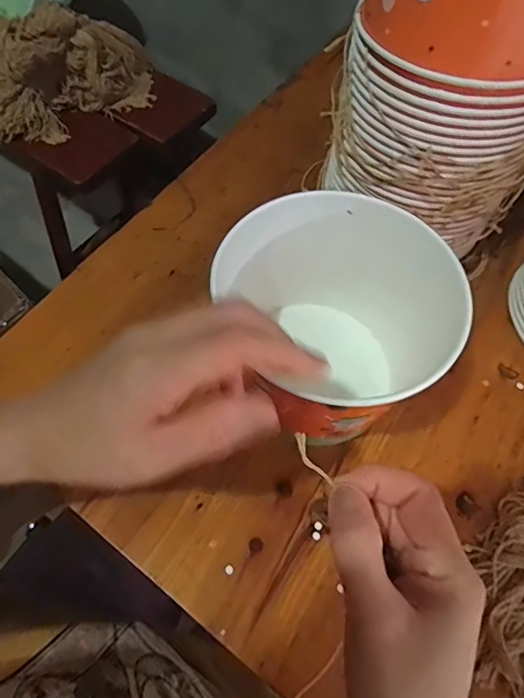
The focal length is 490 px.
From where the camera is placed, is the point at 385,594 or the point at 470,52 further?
the point at 470,52

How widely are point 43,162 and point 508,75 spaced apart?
80.6 cm

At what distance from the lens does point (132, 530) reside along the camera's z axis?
377 mm

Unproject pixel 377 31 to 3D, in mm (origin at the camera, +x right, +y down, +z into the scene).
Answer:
(80, -221, 329)

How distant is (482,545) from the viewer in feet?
1.25

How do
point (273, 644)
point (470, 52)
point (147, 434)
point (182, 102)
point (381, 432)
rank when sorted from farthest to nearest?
point (182, 102), point (381, 432), point (273, 644), point (470, 52), point (147, 434)

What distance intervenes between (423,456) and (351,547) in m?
0.21

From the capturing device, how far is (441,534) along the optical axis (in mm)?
234

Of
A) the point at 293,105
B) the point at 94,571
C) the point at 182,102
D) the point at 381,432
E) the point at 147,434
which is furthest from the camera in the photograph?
the point at 182,102

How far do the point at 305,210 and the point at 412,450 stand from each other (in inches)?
8.24

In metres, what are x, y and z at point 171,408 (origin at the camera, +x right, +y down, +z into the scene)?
(-0.040, 0.025, 0.213)

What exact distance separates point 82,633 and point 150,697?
0.06 m

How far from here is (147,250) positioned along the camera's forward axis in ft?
1.65

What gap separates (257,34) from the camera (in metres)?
0.89

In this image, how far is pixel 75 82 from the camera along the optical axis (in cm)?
82.9

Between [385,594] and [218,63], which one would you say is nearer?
[385,594]

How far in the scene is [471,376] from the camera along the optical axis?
0.44 meters

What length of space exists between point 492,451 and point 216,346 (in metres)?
0.30

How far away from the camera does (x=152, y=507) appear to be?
384 mm

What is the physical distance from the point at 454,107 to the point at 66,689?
0.43 meters

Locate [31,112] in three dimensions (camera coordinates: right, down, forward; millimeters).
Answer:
(-413, -422, 809)

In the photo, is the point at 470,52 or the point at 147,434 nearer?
the point at 147,434

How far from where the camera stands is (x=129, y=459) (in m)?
0.22
